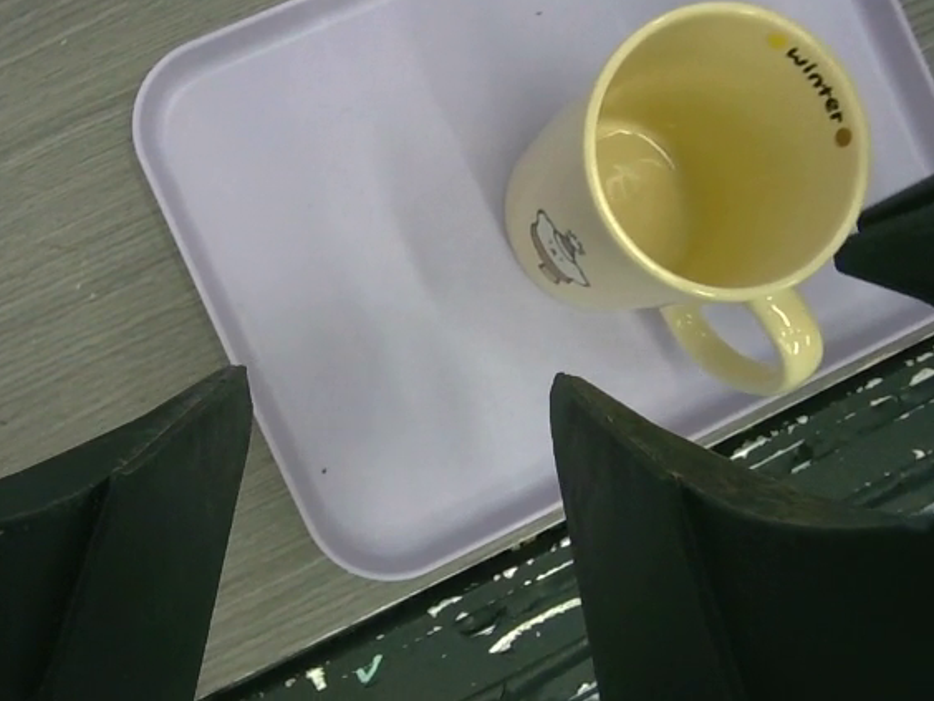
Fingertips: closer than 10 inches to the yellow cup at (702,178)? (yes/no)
Yes.

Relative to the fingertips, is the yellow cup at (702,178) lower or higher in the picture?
Higher.

